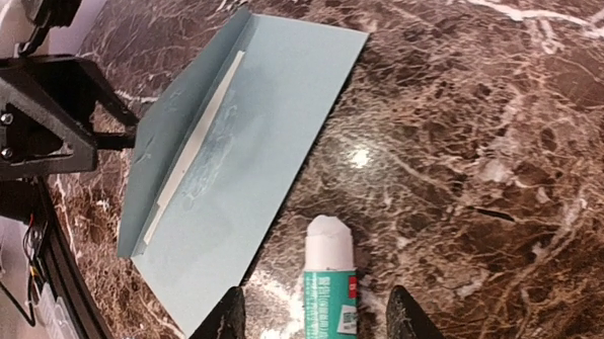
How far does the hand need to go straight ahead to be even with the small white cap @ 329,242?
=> Roughly 4.9 centimeters ahead of the tips.
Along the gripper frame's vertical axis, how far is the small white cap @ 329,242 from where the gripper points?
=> You'd move 2.3 centimeters down.
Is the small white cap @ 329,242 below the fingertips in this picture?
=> No.
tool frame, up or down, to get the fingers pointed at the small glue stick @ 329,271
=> Move the gripper down.
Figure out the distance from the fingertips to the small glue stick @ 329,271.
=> My estimate: 4.8 centimeters.
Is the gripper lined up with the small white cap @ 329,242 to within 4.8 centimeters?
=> Yes.
